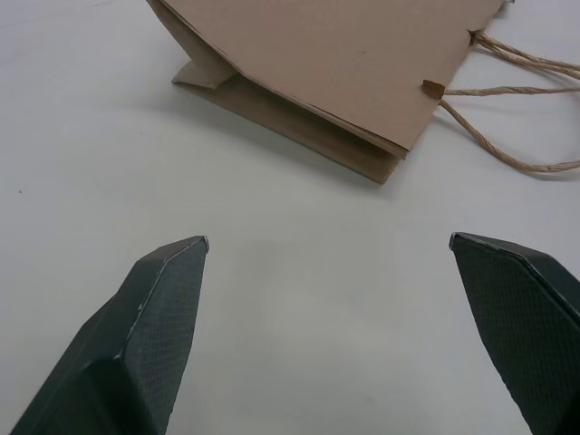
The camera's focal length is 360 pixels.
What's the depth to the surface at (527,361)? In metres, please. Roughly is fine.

0.07 metres.

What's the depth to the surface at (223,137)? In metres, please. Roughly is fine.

0.19 metres.

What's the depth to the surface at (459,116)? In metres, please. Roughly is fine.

0.20 metres.

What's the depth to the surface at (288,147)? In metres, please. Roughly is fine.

0.19 metres.

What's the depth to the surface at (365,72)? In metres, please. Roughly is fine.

0.18 metres.

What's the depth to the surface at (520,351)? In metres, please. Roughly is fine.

0.07 metres.

